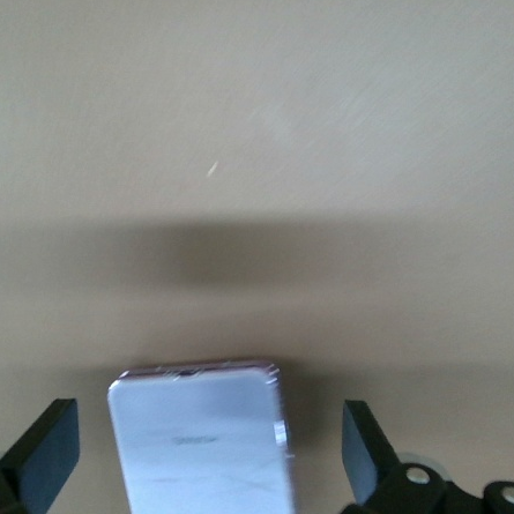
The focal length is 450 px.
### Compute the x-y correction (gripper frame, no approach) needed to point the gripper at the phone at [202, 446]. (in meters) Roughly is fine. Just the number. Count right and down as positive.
0.00, 0.02

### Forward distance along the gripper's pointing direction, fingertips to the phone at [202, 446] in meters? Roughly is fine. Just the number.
0.01

